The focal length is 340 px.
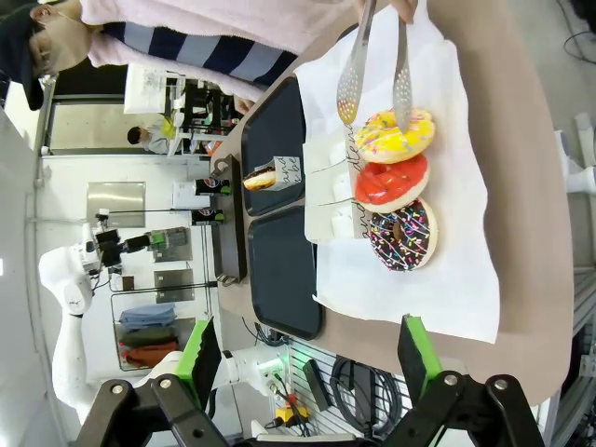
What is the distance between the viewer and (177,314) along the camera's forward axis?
3.633 meters

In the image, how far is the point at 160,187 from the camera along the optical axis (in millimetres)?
3733

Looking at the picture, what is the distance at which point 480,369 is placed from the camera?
1.094ft

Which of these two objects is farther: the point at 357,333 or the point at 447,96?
the point at 357,333

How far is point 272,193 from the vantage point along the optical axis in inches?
29.18

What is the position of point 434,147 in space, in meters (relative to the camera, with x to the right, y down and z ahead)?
(0.161, -0.099, 0.356)

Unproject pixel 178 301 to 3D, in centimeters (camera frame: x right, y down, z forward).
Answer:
(-129.5, 75.7, 364.4)

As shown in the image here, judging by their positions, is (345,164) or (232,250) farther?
(232,250)

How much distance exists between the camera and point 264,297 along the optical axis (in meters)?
0.791

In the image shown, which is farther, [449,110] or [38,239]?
[38,239]

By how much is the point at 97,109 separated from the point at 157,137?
1220 mm

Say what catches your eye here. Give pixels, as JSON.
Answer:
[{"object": "yellow donut", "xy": [396, 135]}]

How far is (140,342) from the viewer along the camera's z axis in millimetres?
3377

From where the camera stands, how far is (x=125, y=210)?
11.691ft

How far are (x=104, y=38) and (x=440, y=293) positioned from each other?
2.834 feet

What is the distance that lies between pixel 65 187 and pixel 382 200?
4008mm

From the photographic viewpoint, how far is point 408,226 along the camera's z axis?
0.368 metres

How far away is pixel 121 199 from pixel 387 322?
3767mm
